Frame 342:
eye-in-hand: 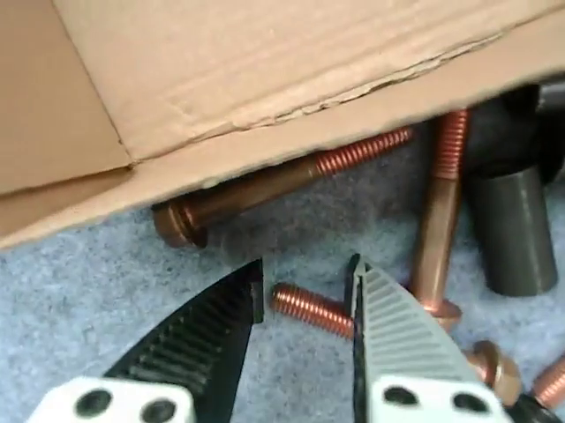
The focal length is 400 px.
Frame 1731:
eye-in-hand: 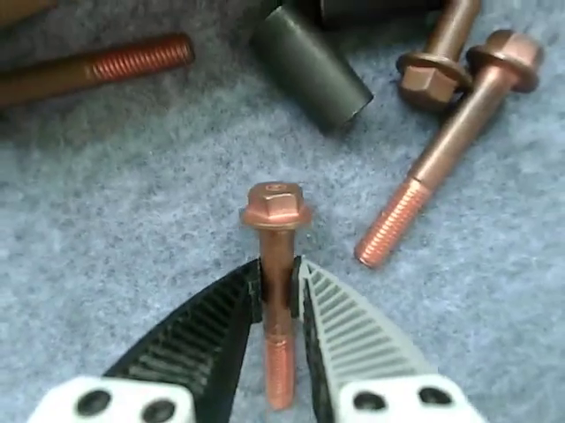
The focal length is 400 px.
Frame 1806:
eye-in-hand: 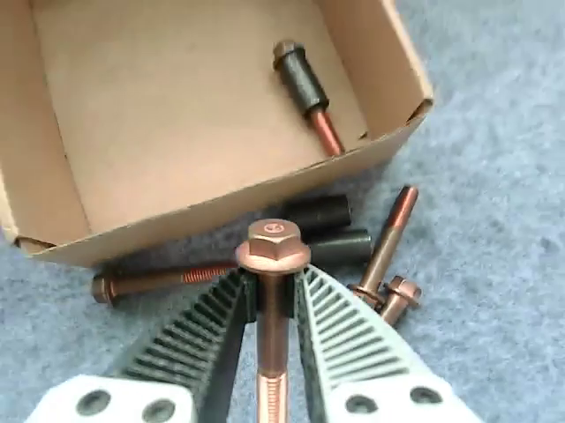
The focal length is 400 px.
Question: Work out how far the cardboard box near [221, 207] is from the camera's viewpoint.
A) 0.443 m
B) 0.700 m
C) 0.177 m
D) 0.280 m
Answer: C)

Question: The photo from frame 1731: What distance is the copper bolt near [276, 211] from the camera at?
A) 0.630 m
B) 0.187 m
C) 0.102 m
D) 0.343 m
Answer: C)

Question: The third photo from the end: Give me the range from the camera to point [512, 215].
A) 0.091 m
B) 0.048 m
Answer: A)

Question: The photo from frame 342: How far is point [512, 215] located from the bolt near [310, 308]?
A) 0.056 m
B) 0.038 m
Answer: A)

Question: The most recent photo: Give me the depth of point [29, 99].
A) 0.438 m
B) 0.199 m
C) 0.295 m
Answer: B)

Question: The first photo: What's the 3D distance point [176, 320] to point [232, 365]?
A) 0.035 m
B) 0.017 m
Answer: B)

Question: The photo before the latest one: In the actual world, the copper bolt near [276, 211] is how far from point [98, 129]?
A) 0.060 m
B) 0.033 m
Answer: A)

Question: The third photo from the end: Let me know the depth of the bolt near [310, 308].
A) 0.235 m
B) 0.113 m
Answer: B)

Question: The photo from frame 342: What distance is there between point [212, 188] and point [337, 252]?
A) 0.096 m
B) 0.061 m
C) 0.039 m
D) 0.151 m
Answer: C)

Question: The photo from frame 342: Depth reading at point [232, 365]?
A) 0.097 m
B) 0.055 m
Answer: A)

